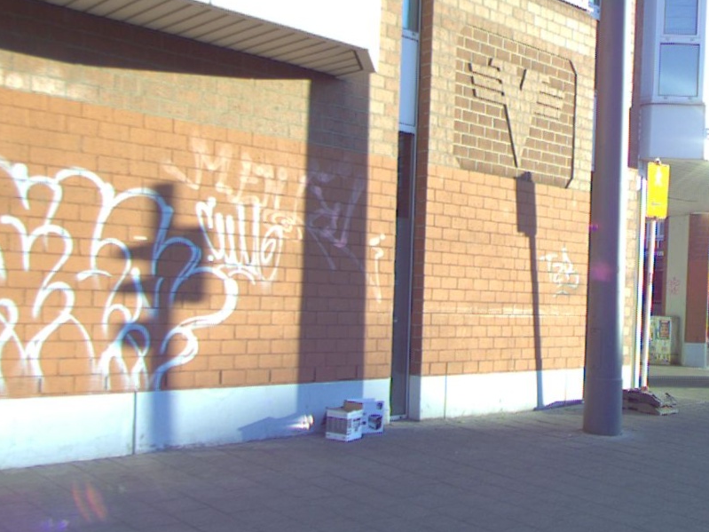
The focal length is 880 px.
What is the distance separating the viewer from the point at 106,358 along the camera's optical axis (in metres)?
7.00

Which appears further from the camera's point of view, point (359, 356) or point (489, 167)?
point (489, 167)

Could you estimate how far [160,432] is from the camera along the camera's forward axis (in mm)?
7261

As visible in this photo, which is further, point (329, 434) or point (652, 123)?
point (652, 123)

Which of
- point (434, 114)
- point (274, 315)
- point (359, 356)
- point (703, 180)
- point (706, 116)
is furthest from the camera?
point (703, 180)

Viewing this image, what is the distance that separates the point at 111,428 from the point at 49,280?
120cm

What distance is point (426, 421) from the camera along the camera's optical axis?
9009 millimetres

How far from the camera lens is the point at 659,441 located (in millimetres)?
8388

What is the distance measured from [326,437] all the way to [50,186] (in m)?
3.09

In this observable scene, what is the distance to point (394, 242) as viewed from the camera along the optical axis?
350 inches

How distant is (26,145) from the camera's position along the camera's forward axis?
664 centimetres

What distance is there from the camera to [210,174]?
24.8ft

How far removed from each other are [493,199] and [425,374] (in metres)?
2.09

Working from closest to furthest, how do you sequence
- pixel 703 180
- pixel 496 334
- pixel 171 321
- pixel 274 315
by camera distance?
pixel 171 321 < pixel 274 315 < pixel 496 334 < pixel 703 180

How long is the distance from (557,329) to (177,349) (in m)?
5.06

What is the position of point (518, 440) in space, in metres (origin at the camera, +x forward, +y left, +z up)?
(8.22, -1.57, -1.59)

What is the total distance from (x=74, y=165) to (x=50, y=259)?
27.9 inches

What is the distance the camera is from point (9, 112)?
6563mm

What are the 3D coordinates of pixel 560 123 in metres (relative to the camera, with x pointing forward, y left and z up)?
(10.58, -2.50, 1.66)

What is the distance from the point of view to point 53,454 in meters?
6.72

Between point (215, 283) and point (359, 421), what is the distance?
1.83m

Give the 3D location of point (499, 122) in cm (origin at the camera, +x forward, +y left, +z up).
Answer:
(988, -164, 155)

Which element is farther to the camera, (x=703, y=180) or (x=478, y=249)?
(x=703, y=180)
